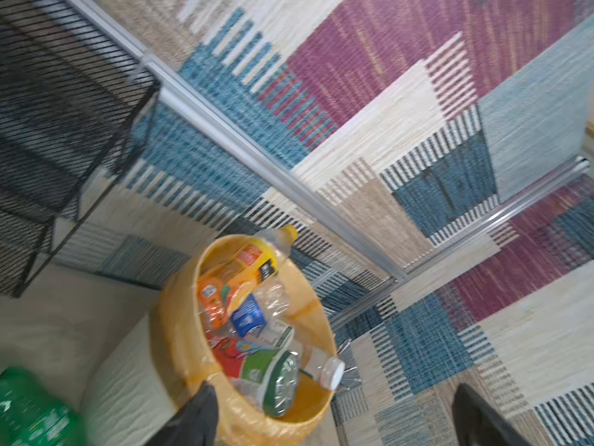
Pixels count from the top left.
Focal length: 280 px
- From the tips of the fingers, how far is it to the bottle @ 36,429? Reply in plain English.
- Roughly 44.0 cm.
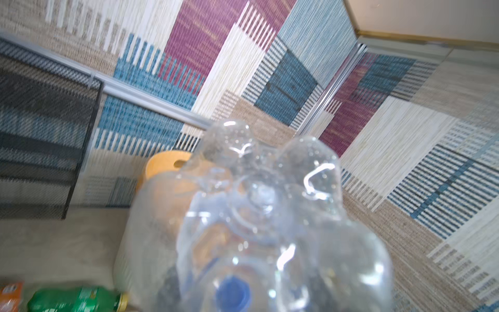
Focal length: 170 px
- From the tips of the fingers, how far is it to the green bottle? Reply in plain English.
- Roughly 44.3 cm.
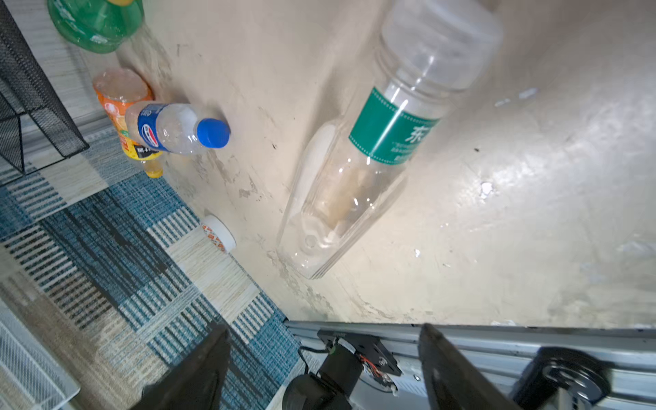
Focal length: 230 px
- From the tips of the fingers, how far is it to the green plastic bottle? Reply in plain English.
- Roughly 31.7 cm.
